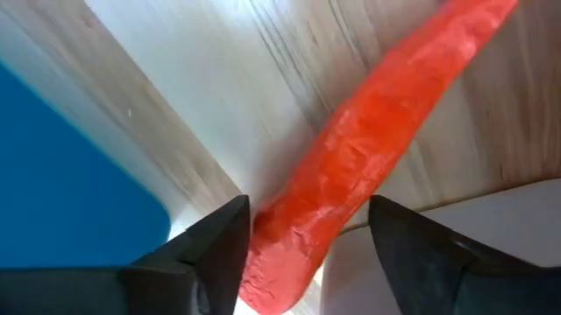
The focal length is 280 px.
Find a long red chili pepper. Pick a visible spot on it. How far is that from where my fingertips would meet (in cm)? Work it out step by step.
Where the fingertips would meet: at (309, 210), depth ≈ 11.0 cm
Long red chili pepper: at (361, 144), depth ≈ 8.9 cm
Ahead = object depth − fingertip depth = 8.9 − 11.0 = -2.1 cm
Right of the fingertips ≈ 1.4 cm
Down from the fingertips ≈ -2.4 cm
Total distance = √(ahead² + right² + down²) = √((-2.1)² + 1.4² + (-2.4)²) = 3.5 cm
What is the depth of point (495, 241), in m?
0.098
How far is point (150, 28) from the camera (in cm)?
9.0
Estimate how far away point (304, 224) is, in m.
0.101
